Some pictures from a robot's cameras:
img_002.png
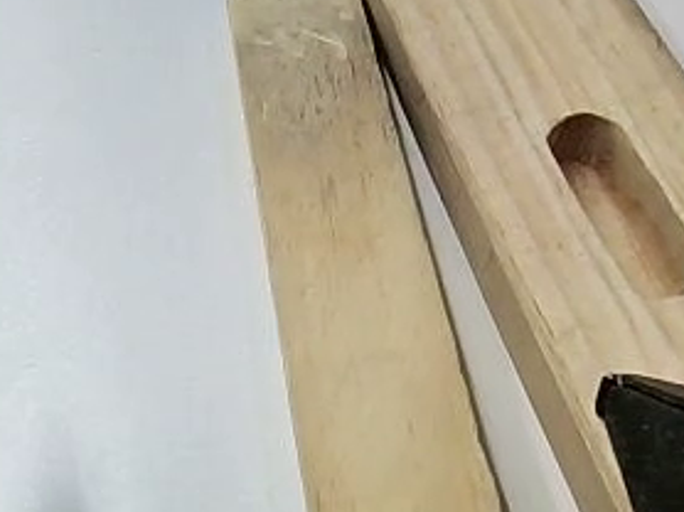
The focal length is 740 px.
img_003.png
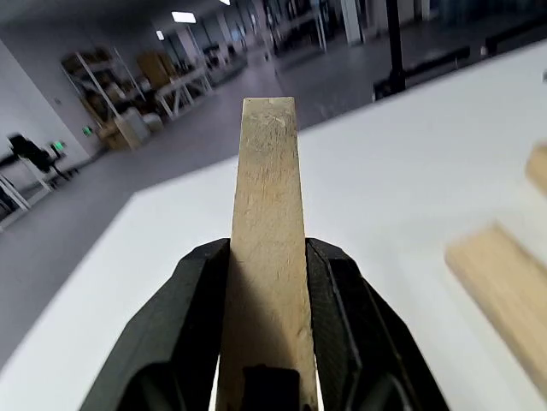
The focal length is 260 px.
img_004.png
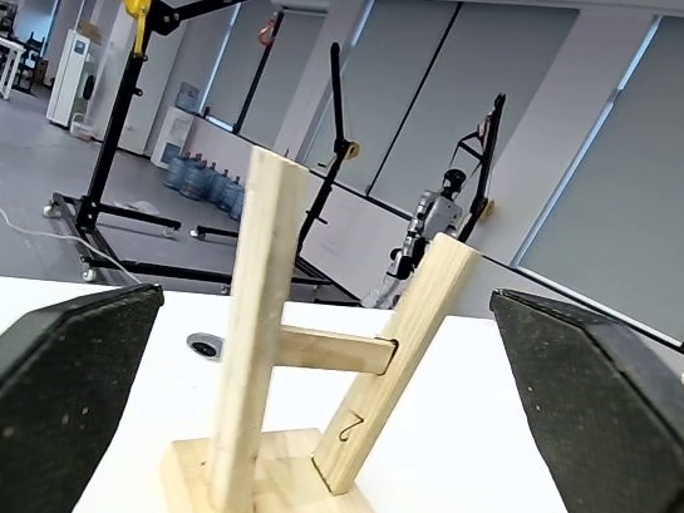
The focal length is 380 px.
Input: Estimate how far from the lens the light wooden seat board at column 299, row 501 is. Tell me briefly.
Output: Around 21.5 centimeters.
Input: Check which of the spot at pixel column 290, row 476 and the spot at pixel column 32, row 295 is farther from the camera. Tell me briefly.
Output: The spot at pixel column 32, row 295 sits farther back.
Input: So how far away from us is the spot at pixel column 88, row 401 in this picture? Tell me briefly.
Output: About 6.9 centimeters.
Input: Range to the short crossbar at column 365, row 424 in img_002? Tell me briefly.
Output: Somewhere near 10.1 centimeters.
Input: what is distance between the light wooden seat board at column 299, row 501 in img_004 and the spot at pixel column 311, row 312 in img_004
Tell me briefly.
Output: Approximately 47.2 centimeters.
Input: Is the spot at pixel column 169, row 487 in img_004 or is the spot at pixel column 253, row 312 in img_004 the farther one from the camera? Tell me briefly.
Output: The spot at pixel column 169, row 487 in img_004, I'd say.
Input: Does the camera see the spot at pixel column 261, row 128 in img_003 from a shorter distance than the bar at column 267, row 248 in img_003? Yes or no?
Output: no
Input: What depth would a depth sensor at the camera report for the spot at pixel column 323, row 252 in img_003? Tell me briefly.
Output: 7.8 centimeters from the camera.
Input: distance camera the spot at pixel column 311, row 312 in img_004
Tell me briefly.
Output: It's 68.5 centimeters away.
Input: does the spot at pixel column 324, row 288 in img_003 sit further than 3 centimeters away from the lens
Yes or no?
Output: yes
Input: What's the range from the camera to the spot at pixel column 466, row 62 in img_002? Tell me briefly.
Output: Roughly 12.3 centimeters.
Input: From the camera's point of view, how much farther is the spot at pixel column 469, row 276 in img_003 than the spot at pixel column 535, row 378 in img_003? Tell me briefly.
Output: Estimated 4.1 centimeters.
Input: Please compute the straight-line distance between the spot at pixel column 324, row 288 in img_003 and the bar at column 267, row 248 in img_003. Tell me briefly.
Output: 2.9 centimeters or so.
